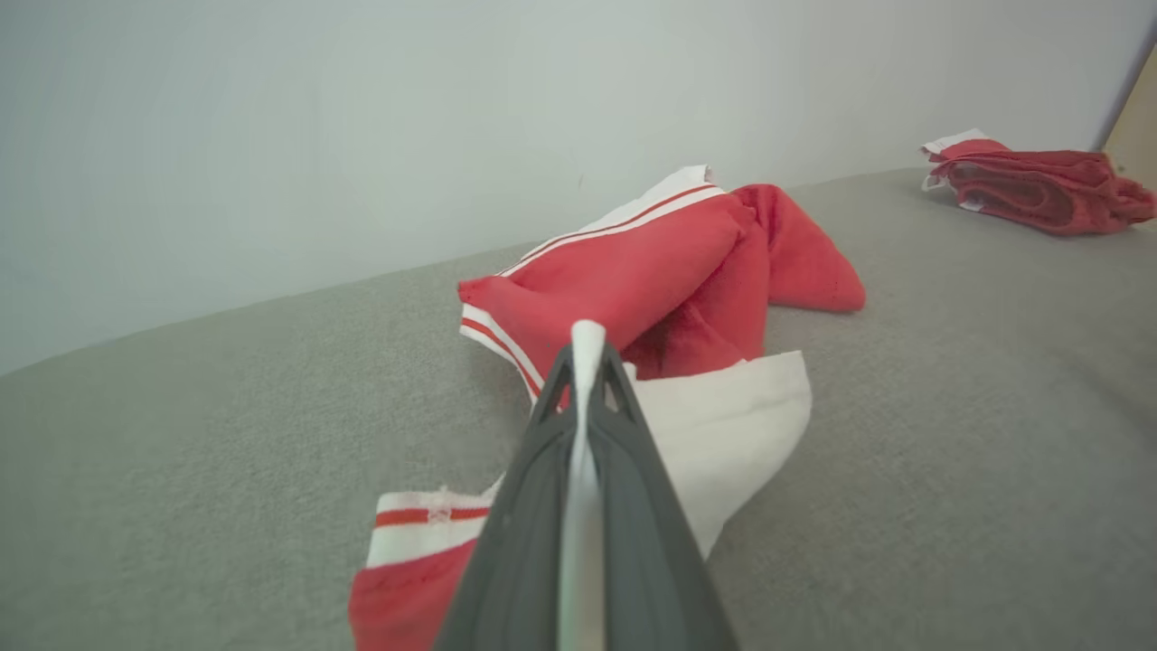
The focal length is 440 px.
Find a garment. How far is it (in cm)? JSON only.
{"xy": [1054, 191], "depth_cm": 33.7}
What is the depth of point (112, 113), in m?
0.369
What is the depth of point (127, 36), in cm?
34.8
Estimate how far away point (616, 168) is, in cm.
56.8
